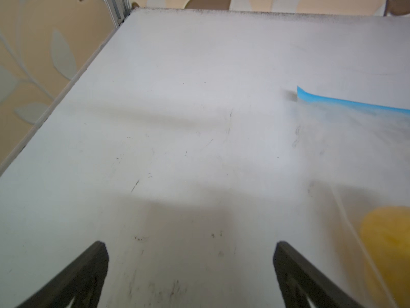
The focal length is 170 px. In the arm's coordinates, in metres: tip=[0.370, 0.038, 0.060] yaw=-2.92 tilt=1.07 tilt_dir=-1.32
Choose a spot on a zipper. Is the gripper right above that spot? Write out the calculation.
Zipper: at (361, 104)
Going straight down, the gripper lands at: (192, 260)
Error right in the image ~ 0.193 m
Error up in the image ~ 0.140 m
Image right, in the arm's axes = (cos(yaw), sin(yaw)) = (cos(-2.92), sin(-2.92)) = (-0.976, -0.220)
Image up, in the arm's axes = (-sin(yaw), cos(yaw)) = (0.220, -0.976)
Move = error right * image right + error up * image up = 0.193 * (-0.976, -0.220) + 0.140 * (0.220, -0.976) = (-0.158, -0.179) m
Target = tip + move = (0.370, 0.038) + (-0.158, -0.179) = (0.212, -0.141) m
Distance to move = sqrt((-0.158)**2 + (-0.179)**2) = 0.239 m
Lined up (within 0.02 m)? 0.239 >= 0.02, so no
